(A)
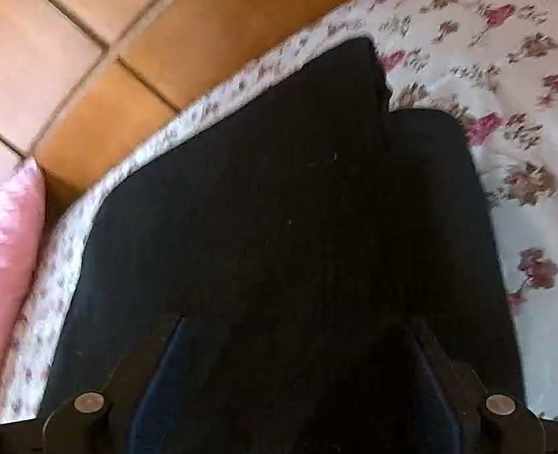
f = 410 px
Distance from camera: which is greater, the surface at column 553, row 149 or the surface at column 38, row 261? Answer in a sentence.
It's the surface at column 38, row 261.
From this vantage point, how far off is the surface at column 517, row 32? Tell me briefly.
Depth: 22.4 cm.
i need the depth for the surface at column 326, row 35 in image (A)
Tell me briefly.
Approximately 40.3 cm.
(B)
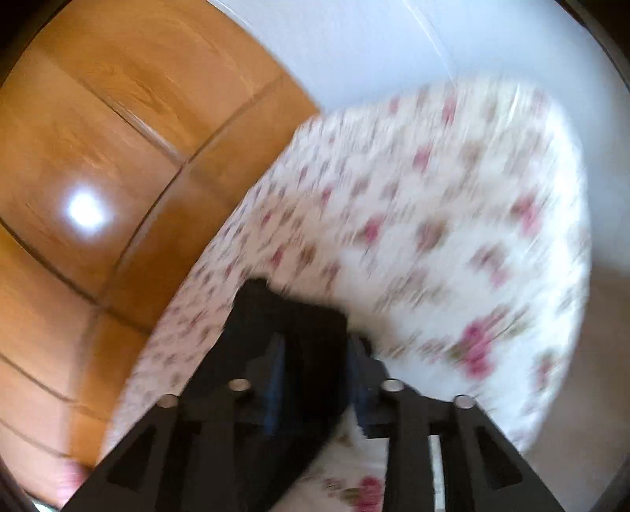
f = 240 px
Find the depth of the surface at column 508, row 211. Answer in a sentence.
I'd say 12.4 cm.
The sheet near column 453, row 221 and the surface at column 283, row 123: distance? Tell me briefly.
Just about 55.9 cm.
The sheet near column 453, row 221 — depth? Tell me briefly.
Depth: 15.1 cm.
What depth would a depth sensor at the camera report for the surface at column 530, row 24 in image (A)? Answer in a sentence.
I'd say 22.0 cm.
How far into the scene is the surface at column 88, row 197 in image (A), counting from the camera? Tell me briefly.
About 77.0 cm from the camera.
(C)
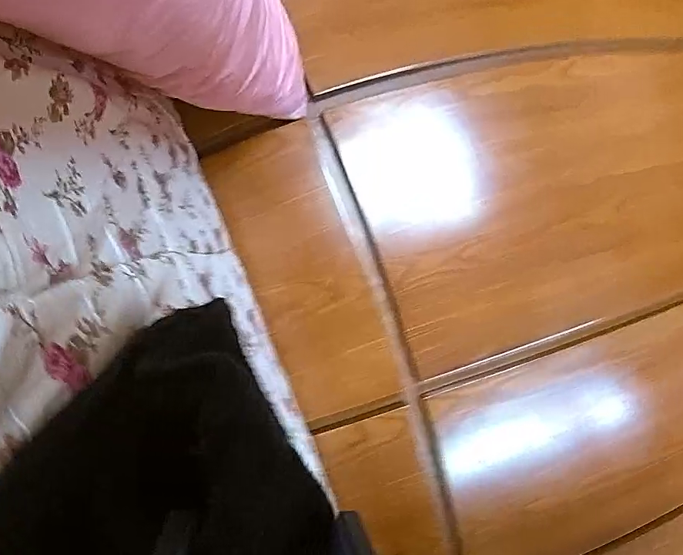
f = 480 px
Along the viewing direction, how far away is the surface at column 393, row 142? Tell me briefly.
Maybe 58.6 cm.
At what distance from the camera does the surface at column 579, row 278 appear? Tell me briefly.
Close to 60.7 cm.
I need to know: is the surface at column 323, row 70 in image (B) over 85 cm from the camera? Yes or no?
No
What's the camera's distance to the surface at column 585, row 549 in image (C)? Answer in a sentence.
That's 64.1 cm.
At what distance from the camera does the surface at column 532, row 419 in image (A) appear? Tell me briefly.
Estimated at 6.4 cm.
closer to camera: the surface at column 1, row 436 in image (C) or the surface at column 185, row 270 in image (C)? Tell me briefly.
Should be the surface at column 1, row 436 in image (C).
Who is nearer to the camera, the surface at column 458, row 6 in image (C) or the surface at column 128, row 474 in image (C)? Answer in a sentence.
The surface at column 128, row 474 in image (C) is the nearer one.
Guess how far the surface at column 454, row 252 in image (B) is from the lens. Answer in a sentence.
The depth is 13.9 cm.
